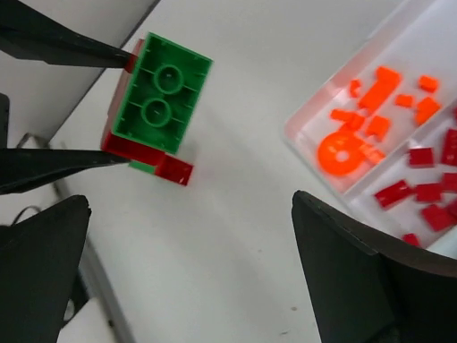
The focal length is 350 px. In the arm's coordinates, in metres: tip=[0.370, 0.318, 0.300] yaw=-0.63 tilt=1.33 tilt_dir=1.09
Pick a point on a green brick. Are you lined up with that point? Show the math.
Green brick: pixel (169, 75)
Going straight down, the gripper lands at: (335, 262)
Error right in the picture ≈ -0.003 m
Error up in the picture ≈ 0.057 m
Picture right, in the arm's axes = (cos(yaw), sin(yaw)) = (cos(-0.63), sin(-0.63)) = (0.808, -0.589)
Picture up, in the arm's axes = (-sin(yaw), cos(yaw)) = (0.589, 0.808)
Move = error right × picture right + error up × picture up = -0.003 × (0.808, -0.589) + 0.057 × (0.589, 0.808) = (0.031, 0.048) m
Goal = tip + move = (0.370, 0.318) + (0.031, 0.048) = (0.401, 0.366) m
Length of the move = √(0.031² + 0.048²) = 0.057 m
Lined up (within 0.02 m)? 0.057 ≥ 0.02, so no
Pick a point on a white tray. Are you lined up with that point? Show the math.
White tray: pixel (434, 36)
Going straight down, the gripper lands at: (335, 262)
Error right in the picture ≈ 0.136 m
Error up in the picture ≈ 0.213 m
Picture right, in the arm's axes = (cos(yaw), sin(yaw)) = (cos(-0.63), sin(-0.63)) = (0.808, -0.589)
Picture up, in the arm's axes = (-sin(yaw), cos(yaw)) = (0.589, 0.808)
Move = error right × picture right + error up × picture up = 0.136 × (0.808, -0.589) + 0.213 × (0.589, 0.808) = (0.235, 0.092) m
Goal = tip + move = (0.370, 0.318) + (0.235, 0.092) = (0.605, 0.410) m
Length of the move = √(0.235² + 0.092²) = 0.252 m
Lined up (within 0.02 m)? 0.252 ≥ 0.02, so no
